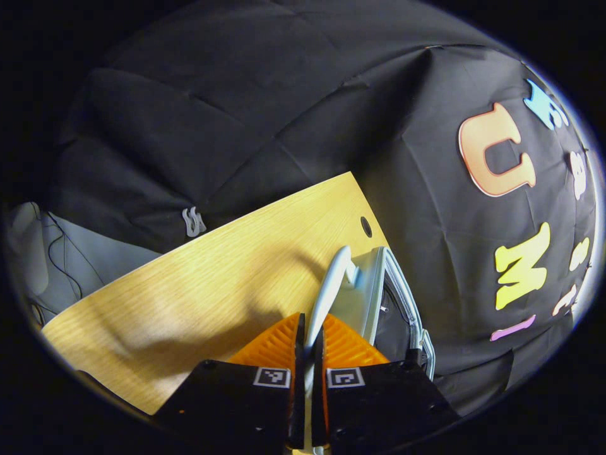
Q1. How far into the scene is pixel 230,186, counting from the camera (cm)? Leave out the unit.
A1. 63.5

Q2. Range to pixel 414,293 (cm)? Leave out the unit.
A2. 61.2

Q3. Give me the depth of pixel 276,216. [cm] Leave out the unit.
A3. 20.4

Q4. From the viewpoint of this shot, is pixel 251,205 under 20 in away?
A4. No

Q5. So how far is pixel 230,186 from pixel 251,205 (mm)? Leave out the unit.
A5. 106

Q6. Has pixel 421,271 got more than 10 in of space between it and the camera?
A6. Yes

